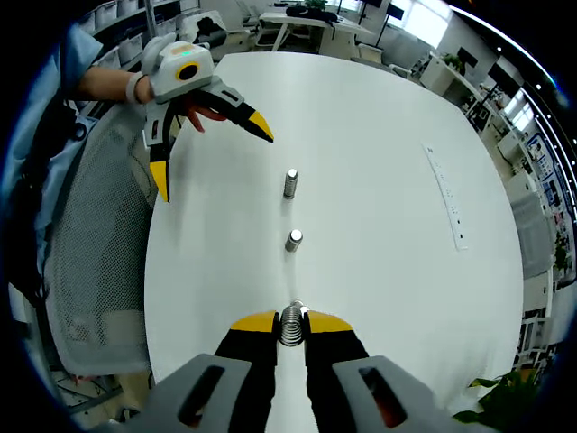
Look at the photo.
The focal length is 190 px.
### Give a pixel on the spring, and its distance along the optical axis in mm.
(291, 326), 104 mm

